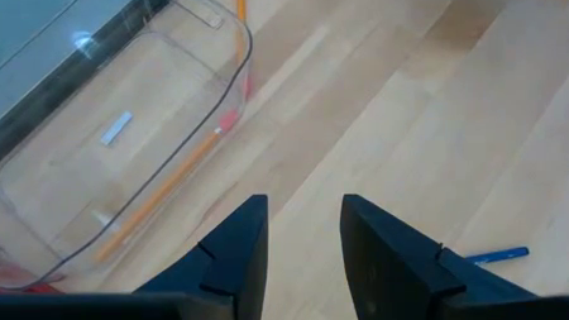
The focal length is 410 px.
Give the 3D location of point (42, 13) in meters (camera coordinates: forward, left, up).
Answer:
(1.404, 0.867, 0.525)

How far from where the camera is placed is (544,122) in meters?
0.419

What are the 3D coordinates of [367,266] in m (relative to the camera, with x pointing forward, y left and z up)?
(0.088, -0.017, -0.022)

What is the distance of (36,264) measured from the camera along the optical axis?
35.9 cm

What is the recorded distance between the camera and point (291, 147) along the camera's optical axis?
40.1 cm

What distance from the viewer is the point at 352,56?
43.4 centimetres

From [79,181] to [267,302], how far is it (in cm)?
21.1

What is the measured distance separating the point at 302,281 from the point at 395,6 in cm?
31.1

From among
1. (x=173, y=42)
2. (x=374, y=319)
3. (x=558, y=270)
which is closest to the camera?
(x=374, y=319)

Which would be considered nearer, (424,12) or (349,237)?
(349,237)

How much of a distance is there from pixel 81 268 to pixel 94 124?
5.49 inches

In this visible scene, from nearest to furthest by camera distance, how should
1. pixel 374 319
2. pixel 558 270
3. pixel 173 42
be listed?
1. pixel 374 319
2. pixel 558 270
3. pixel 173 42

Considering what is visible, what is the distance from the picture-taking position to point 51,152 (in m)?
0.390

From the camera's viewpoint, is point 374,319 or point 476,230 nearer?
point 374,319

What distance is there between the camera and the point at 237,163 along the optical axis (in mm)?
394

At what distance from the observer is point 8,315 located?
3.5cm

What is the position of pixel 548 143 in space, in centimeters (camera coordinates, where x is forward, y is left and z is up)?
(41.2, -26.0, 1.6)

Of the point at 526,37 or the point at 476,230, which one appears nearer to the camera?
the point at 476,230

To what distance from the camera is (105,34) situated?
41.4 cm

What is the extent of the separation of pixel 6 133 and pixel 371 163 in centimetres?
35.6

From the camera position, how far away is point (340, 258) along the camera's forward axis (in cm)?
37.1

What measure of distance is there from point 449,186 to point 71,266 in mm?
356

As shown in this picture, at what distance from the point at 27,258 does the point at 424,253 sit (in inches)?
15.45
